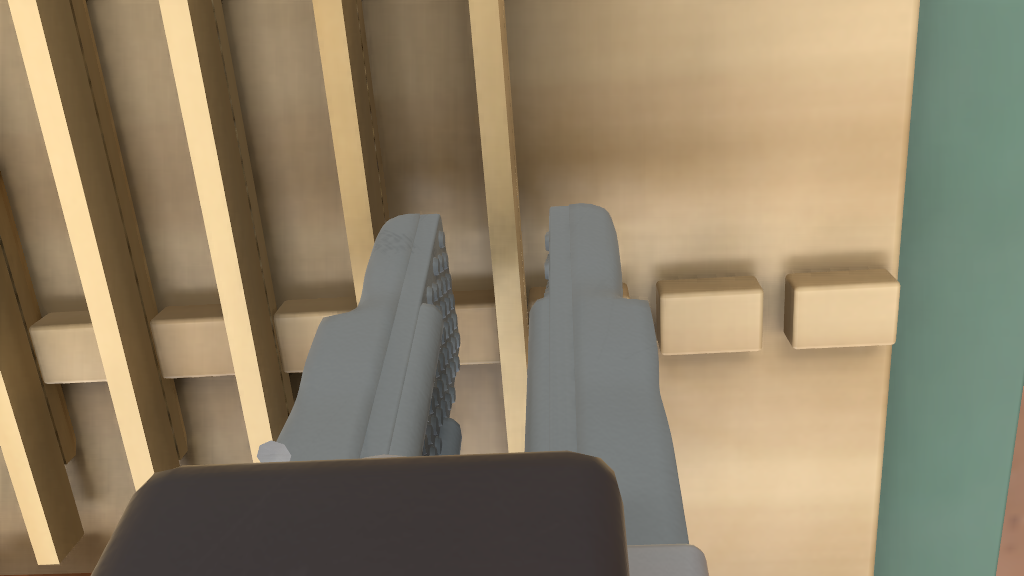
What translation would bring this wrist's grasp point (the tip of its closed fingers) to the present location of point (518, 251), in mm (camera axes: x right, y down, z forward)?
(3, -5, 13)

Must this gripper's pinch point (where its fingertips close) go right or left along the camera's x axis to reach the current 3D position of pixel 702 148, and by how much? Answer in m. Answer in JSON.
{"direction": "right", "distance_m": 0.040}

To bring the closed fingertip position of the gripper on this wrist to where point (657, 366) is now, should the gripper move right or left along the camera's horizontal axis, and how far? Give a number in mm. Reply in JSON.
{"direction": "right", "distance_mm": 20}

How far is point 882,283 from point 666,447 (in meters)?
0.10

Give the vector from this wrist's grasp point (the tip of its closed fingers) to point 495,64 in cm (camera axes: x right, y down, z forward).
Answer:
(-0.1, -3.7, -0.2)

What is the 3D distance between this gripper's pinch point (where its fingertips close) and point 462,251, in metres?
0.03

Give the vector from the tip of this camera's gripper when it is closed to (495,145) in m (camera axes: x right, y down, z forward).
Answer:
(-0.001, -0.024, 0.003)

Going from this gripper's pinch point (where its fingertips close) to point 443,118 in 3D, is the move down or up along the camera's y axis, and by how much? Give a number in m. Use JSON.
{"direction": "up", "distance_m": 0.032}

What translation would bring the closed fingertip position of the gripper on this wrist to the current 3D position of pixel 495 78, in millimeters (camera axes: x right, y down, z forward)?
(-1, -35, -1)

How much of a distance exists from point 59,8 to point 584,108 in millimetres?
100

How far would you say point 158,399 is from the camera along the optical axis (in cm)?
19.4

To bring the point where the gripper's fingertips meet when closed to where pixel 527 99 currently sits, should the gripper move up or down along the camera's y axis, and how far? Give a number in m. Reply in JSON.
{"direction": "up", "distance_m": 0.036}

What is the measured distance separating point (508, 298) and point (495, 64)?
0.144ft

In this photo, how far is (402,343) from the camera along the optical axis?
0.12 m

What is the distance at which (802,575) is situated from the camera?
8.46 inches

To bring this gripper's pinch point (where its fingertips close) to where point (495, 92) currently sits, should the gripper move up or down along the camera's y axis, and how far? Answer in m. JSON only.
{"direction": "up", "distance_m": 0.033}

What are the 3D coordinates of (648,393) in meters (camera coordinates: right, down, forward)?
(0.016, 0.013, 0.107)

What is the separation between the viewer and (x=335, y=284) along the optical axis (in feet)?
0.64

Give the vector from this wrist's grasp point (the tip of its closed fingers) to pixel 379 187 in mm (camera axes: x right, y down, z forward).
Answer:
(-24, -18, 18)

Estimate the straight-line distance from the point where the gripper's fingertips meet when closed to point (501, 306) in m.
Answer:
0.01
